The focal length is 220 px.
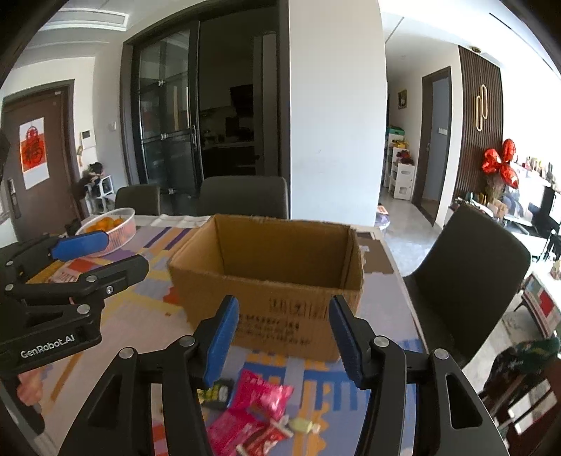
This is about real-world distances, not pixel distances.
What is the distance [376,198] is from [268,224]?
1209mm

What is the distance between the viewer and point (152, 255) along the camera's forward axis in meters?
0.521

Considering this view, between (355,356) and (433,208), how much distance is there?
137.15 inches

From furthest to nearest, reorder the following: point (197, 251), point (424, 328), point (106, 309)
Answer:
point (424, 328) → point (106, 309) → point (197, 251)

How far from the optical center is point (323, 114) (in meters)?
1.127

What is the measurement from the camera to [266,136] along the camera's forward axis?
1.432 metres

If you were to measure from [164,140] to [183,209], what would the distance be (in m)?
0.662

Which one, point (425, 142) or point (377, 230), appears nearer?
point (377, 230)

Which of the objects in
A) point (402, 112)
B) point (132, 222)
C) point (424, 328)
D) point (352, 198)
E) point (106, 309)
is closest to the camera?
point (106, 309)

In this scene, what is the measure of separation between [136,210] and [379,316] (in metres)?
1.012

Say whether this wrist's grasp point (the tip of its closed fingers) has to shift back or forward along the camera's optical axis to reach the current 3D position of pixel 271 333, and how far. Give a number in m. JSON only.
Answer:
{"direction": "forward", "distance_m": 0.126}

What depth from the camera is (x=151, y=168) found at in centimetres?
166.1

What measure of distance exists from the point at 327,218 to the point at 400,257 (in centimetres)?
87.9

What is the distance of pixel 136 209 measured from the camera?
825 millimetres

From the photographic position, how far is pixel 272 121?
4.347ft

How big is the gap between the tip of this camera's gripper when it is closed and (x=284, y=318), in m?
0.113

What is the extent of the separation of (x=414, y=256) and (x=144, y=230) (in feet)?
6.778

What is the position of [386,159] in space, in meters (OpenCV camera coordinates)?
(1.827, -1.469, 3.344)

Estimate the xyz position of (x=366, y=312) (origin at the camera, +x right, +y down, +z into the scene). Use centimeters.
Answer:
(14.8, 12.8, 35.4)

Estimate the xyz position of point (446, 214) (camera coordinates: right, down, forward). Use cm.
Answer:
(183.2, -30.9, 191.4)

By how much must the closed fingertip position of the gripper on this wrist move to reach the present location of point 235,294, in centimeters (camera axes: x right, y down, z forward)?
(-5.4, 2.2, 9.9)

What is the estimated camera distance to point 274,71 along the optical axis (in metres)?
1.119

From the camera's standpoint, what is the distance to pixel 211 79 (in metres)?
1.371

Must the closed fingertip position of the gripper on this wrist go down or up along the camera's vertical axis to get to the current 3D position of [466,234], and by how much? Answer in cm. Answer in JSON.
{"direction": "up", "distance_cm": 6.0}

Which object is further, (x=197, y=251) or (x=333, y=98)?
(x=333, y=98)

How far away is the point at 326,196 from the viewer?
1383mm

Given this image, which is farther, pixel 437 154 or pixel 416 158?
pixel 416 158
